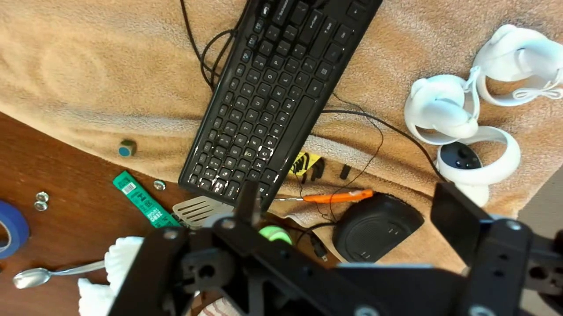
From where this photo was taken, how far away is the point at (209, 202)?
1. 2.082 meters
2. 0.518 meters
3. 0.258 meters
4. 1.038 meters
2
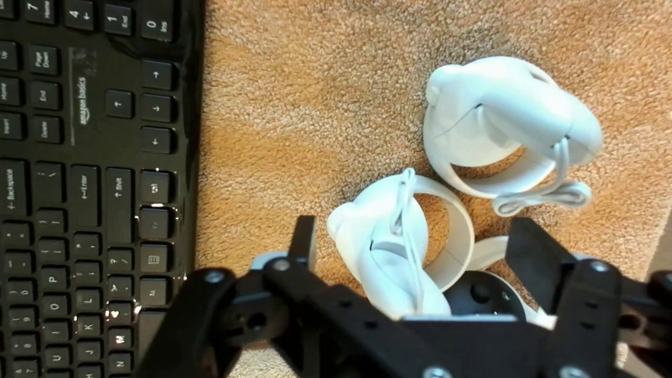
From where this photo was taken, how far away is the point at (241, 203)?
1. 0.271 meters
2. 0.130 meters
1
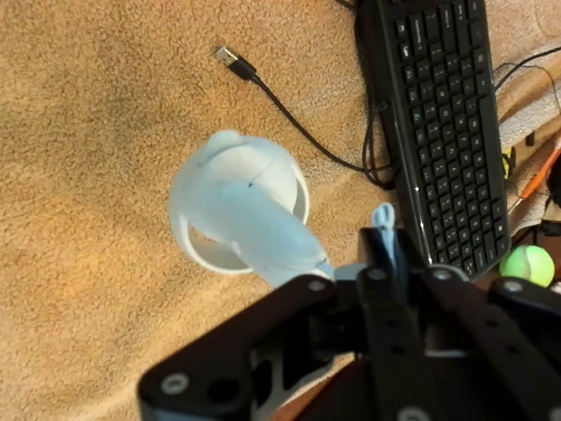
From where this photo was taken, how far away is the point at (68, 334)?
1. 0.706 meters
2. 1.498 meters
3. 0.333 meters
3
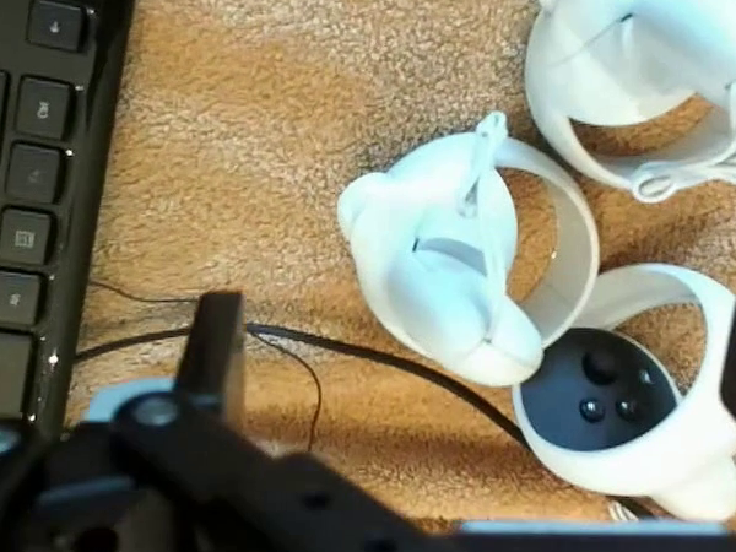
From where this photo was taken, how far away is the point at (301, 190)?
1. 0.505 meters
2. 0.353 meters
2
